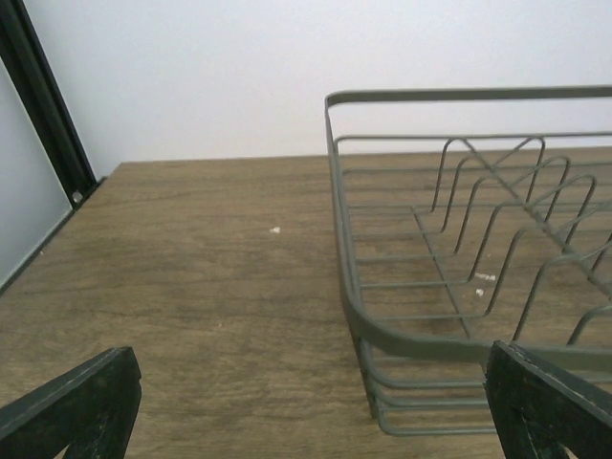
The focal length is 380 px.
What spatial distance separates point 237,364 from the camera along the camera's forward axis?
0.235 meters

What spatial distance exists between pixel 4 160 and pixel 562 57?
61.6 centimetres

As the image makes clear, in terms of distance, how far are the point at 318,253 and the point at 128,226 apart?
0.191 m

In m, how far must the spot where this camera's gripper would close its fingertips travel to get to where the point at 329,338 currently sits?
0.159

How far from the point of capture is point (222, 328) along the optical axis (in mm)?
259

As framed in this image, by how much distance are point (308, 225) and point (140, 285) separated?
0.155 meters

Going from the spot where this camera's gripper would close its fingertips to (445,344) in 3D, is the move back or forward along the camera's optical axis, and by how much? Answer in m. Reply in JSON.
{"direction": "forward", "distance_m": 0.019}

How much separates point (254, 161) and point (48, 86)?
24.3 cm

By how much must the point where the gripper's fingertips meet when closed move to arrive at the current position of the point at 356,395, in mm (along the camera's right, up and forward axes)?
(26, -60, 121)

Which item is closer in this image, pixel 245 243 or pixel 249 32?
pixel 245 243

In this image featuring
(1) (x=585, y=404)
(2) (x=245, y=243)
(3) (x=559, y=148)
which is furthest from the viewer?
(3) (x=559, y=148)

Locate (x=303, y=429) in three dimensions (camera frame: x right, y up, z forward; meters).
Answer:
(-0.003, -0.106, 0.201)

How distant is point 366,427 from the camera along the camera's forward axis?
7.90 inches

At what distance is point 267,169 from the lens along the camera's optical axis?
456 millimetres

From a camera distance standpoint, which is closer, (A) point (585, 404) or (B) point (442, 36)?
(A) point (585, 404)

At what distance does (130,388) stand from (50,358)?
20.2 centimetres

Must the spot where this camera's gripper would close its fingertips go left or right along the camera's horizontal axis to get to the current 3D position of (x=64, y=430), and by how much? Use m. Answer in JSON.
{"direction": "left", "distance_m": 0.046}

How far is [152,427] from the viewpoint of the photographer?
0.204 m

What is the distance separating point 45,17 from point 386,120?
38.7cm

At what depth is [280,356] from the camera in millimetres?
239

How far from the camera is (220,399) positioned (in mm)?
217

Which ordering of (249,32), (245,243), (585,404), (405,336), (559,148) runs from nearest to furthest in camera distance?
(585,404)
(405,336)
(245,243)
(249,32)
(559,148)

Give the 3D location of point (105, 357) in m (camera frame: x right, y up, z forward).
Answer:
(-0.046, -0.028, 0.084)

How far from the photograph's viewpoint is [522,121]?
465mm

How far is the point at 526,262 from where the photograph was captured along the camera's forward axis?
304 mm

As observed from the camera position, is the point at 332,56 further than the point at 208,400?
Yes

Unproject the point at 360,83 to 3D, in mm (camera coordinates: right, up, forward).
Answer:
(58, 174, 435)
